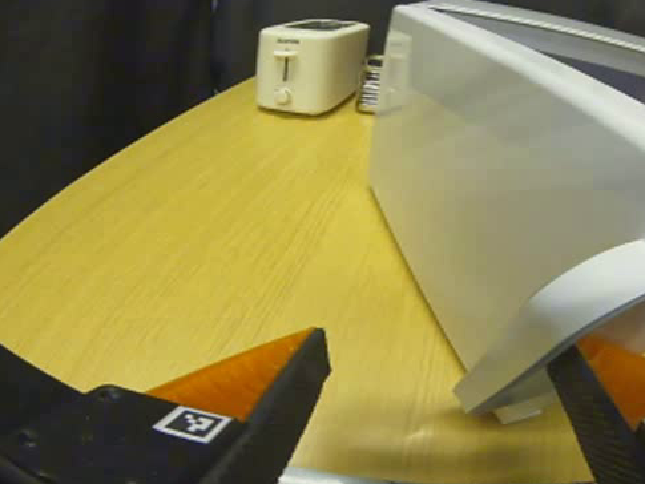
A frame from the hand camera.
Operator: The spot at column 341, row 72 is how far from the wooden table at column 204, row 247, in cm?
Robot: 39.0 centimeters
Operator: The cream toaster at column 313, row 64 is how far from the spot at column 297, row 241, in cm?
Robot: 32.0 centimeters
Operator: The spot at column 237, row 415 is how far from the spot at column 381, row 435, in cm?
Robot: 16.9 centimeters
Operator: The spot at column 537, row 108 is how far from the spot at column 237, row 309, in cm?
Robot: 26.5 centimeters
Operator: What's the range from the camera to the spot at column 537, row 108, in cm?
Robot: 14.0 centimeters
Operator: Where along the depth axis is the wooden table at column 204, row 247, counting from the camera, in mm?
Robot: 385 millimeters
